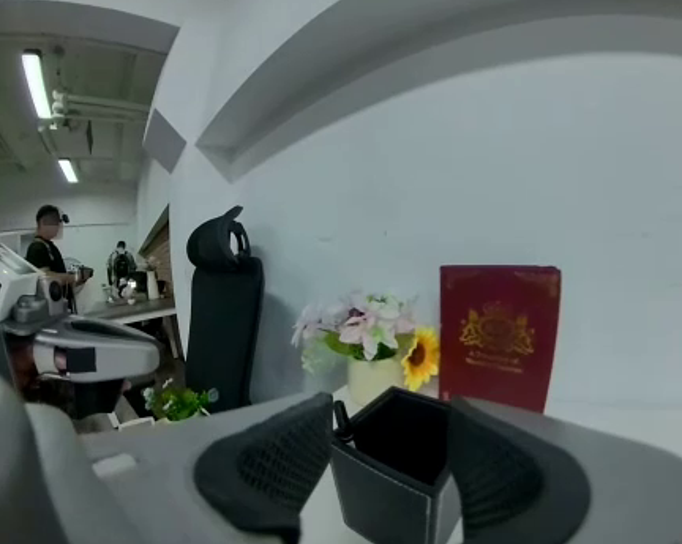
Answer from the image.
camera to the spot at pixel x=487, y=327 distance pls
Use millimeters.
261 millimeters
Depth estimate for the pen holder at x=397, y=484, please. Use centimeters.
11 centimeters
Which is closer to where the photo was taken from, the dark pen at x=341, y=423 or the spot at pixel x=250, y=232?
the dark pen at x=341, y=423
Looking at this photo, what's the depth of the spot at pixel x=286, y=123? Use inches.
26 inches
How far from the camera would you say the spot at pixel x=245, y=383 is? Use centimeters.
55 centimeters
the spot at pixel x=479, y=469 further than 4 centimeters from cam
yes
